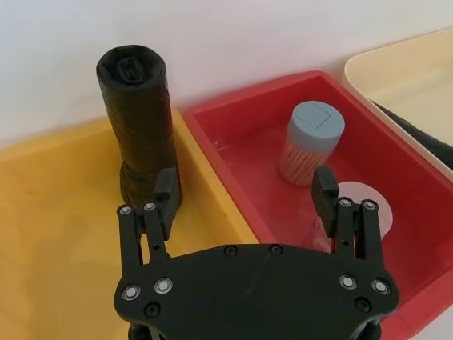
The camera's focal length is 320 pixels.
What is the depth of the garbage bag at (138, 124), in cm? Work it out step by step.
Real size ≈ 4.0 cm
Opposite edges: (112, 130), (171, 118)
Size in pixels = sqrt((171 - 112)^2 + (130 - 118)^2) = 60 px
Depth = focal length * real size / size in pixels = 320 * 4.0 / 60 = 21.3 cm
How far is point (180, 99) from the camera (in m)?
0.314
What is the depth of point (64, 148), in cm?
27.1
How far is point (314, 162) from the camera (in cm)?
30.9
